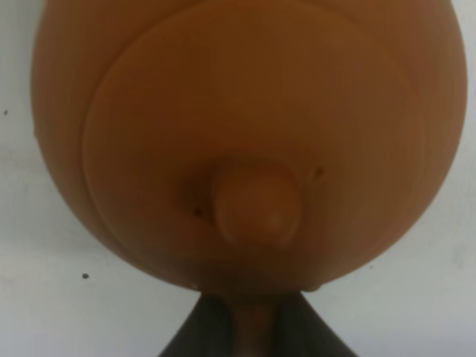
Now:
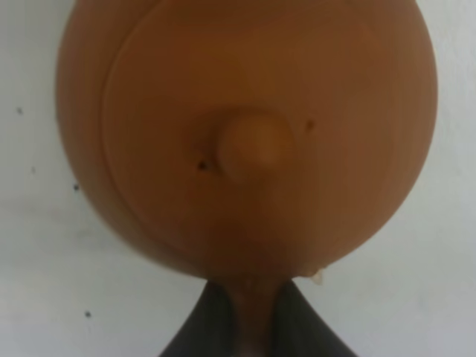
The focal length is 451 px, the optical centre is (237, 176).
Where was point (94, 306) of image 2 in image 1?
[88, 271]
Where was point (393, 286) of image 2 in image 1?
[415, 244]
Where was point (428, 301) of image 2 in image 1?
[451, 259]
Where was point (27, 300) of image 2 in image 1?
[14, 267]
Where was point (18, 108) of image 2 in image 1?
out of view
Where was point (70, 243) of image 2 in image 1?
[55, 207]
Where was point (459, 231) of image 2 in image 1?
out of view
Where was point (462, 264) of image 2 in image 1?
out of view
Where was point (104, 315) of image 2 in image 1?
[100, 281]
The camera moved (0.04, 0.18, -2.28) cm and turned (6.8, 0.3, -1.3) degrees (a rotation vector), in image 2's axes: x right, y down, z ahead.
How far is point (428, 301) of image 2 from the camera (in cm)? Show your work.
Match in image 1: (451, 259)
Lens distortion: small
With the camera's turn undone = (451, 259) rotated by (-6.8, -0.3, 1.3) degrees = (452, 321)
Shift in x = 452 - 428 = 24 px
Pixels from centre = 452 - 237 = 215 px
Depth = (focal length * move right - pixels from centre * move ahead) / shift = (451 * 0.04 - 215 * (-2.28)) / 24 = (18.04 - (-490.2)) / 24 = 508.24 / 24 = 21.2 cm
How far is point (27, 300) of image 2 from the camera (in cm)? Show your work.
Match in image 1: (14, 267)
Lens distortion: small
With the camera's turn undone = (14, 267) rotated by (-6.8, -0.3, 1.3) degrees = (1, 319)
Shift in x = 1 - 27 = -26 px
Pixels from centre = 1 - 237 = -236 px
Depth = (focal length * move right - pixels from centre * move ahead) / shift = (451 * 0.04 - (-236) * (-2.28)) / (-26) = (18.04 - 538.08) / (-26) = -520.04 / (-26) = 20.0 cm
